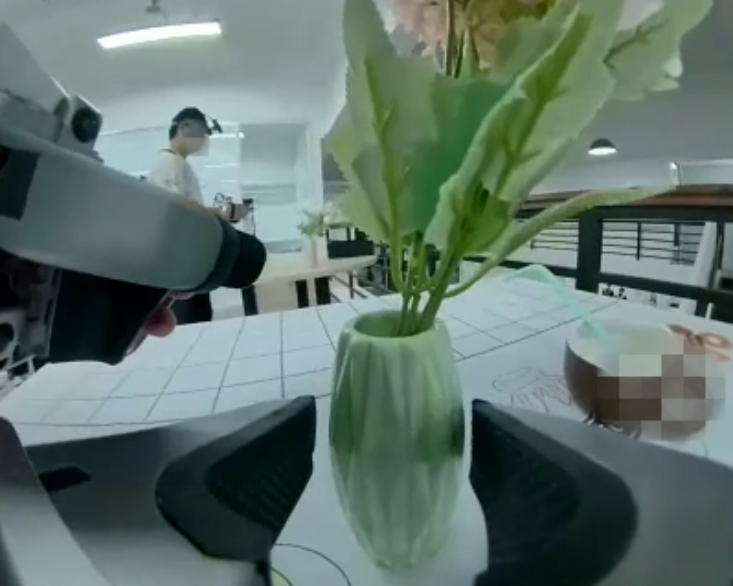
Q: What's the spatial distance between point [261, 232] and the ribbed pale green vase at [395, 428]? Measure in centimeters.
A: 408.8 cm
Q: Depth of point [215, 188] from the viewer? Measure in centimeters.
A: 322.5 cm
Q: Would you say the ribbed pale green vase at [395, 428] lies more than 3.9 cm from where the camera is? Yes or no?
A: yes
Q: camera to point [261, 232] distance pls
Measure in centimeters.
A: 377.9 cm
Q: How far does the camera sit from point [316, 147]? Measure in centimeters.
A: 332.1 cm
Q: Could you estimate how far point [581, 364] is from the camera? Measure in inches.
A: 7.2 in
